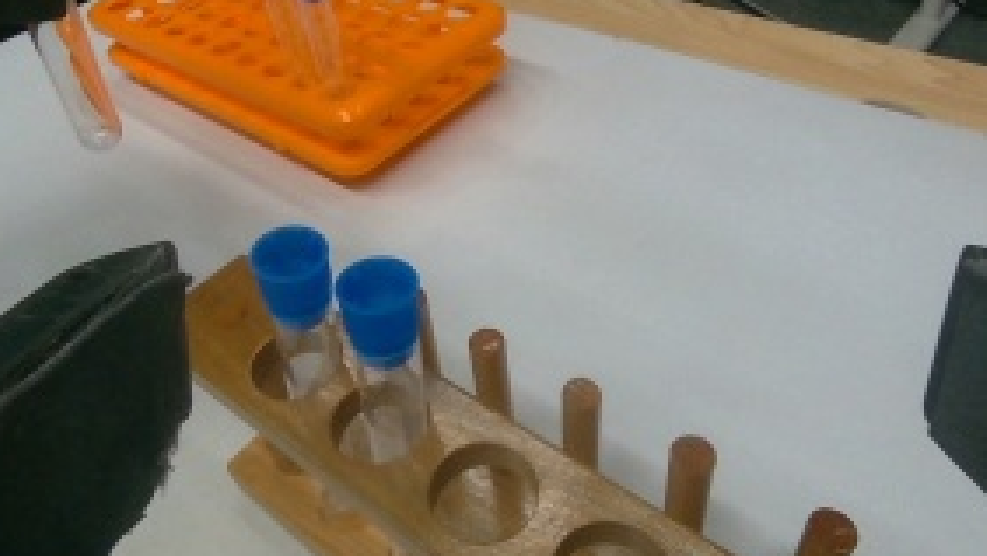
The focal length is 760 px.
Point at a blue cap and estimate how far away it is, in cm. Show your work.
Position in the image: (292, 250)
Opposite edges: (292, 225), (292, 326)
Apparent size = 326 - 225 = 101 px
True size: about 2.2 cm
Depth = focal length * true size / apparent size = 760 * 2.2 / 101 = 16.6 cm
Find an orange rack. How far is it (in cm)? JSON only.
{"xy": [187, 26], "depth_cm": 43.3}
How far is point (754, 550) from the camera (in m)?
0.225
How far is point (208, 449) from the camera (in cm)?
27.4
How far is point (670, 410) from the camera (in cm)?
26.4
